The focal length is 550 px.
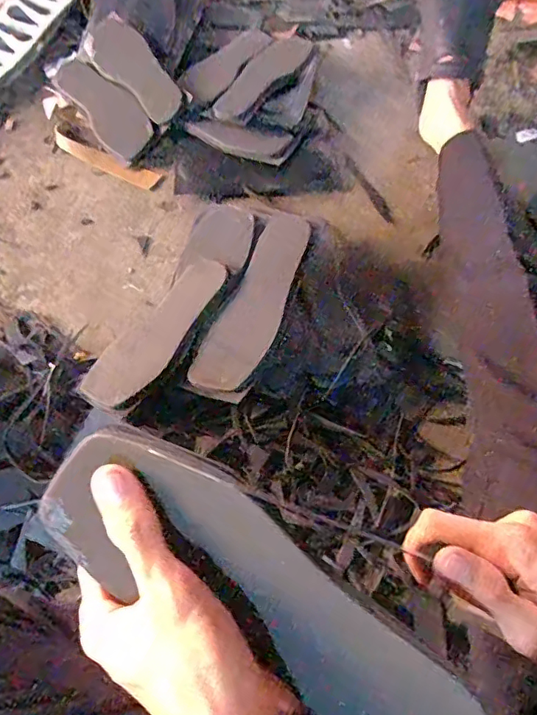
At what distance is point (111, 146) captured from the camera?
89.4 cm

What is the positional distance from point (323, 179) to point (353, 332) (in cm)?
27.3

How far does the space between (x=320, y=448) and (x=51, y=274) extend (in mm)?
472

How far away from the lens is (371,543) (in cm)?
65.3

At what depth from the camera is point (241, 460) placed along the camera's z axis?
0.667 m

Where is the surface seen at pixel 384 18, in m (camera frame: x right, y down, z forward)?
(0.223, -0.653, 1.099)

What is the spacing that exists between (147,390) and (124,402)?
0.101ft

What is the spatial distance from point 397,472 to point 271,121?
1.813 ft

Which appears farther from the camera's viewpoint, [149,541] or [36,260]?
[36,260]

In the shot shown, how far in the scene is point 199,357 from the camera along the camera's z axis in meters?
0.688

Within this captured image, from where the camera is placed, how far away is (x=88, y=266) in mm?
821

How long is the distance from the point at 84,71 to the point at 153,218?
0.300 m

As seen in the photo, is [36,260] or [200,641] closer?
[200,641]

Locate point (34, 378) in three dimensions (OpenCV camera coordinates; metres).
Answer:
(-0.299, 0.027, 0.685)

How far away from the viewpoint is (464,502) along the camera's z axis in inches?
26.94

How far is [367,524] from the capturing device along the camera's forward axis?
662 millimetres

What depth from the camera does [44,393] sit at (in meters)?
0.681

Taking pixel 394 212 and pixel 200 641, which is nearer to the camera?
pixel 200 641

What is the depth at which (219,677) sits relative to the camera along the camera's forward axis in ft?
0.751

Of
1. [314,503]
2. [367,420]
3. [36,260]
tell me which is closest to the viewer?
[314,503]

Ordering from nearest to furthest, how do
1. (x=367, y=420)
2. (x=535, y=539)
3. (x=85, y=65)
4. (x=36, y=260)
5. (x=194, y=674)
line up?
(x=194, y=674)
(x=535, y=539)
(x=367, y=420)
(x=36, y=260)
(x=85, y=65)

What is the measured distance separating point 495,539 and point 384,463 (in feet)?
1.272

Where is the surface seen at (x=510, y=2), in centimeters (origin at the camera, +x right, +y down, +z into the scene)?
(46.5, -68.3, 110.9)
